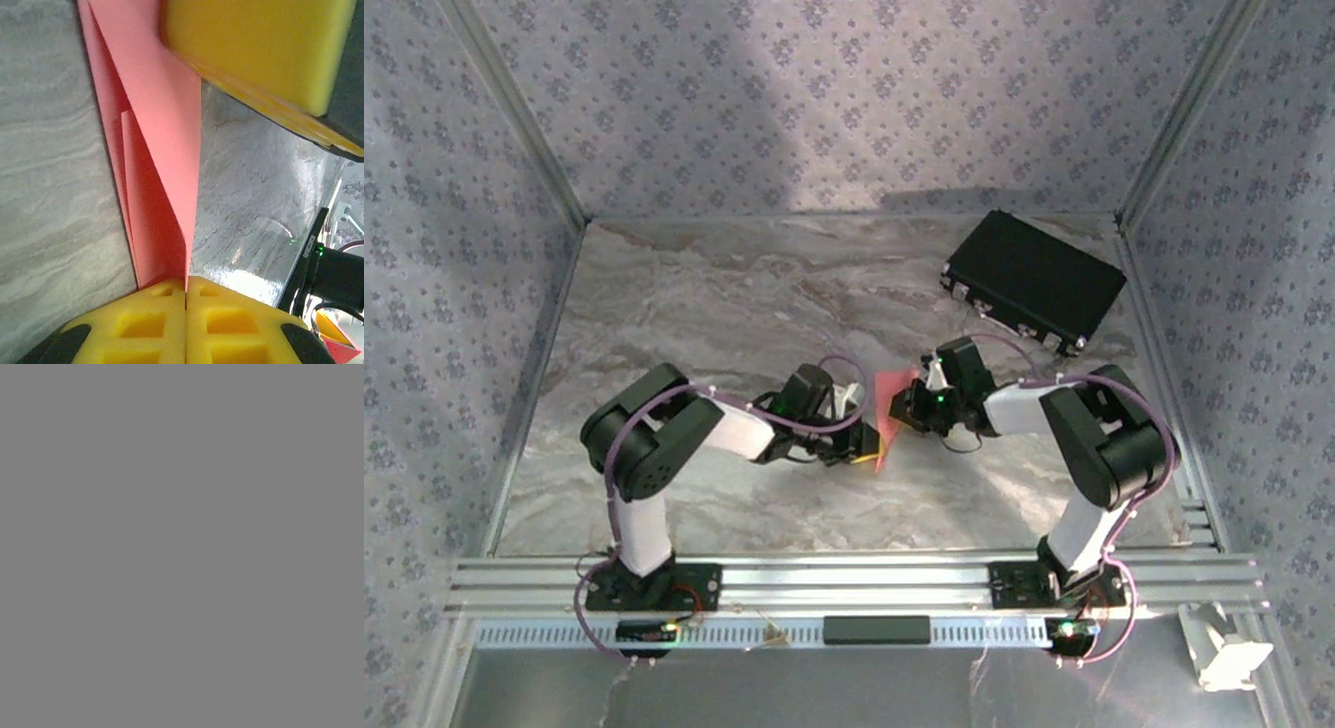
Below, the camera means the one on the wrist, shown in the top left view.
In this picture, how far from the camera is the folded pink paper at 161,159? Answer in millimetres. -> The folded pink paper at 161,159 is at a depth of 78mm.
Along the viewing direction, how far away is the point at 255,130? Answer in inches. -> Measured from the camera, the point at 255,130 is 6in away.
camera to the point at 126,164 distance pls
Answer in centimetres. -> The point at 126,164 sits 7cm from the camera.
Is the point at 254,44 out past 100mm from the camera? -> no
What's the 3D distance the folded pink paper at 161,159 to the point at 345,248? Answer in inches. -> The distance of the folded pink paper at 161,159 from the point at 345,248 is about 17in.
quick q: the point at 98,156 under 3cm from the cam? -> no
